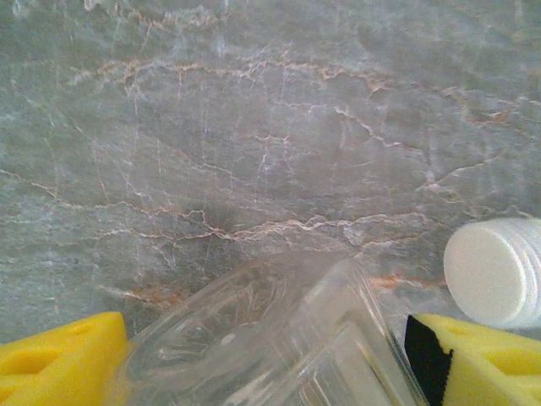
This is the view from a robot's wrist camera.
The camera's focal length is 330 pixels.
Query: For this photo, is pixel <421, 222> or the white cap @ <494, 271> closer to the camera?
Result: white cap @ <494, 271>
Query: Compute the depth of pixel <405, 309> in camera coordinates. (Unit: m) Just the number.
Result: 0.148
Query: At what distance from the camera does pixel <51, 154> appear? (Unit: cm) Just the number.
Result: 12.4
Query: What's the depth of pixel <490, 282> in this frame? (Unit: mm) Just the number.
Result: 118
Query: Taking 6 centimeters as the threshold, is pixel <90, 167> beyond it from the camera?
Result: yep
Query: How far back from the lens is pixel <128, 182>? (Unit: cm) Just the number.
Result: 12.9
